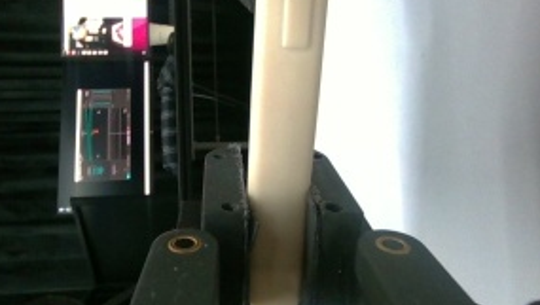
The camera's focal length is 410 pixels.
Query: the depth at the spot at pixel 44,251 in metres? A rough figure will do. Leave out the unit.
Result: 1.8
Query: the depth at the spot at pixel 162,72 in metres? A rough figure will do. Leave out the unit.
Result: 1.3
Query: the depth at the spot at pixel 14,304 in metres? A rough figure will do. Leave out the unit.
Result: 1.7
Query: the depth at the spot at pixel 213,38 in metres? A rough figure will do. Leave out the unit.
Result: 1.9
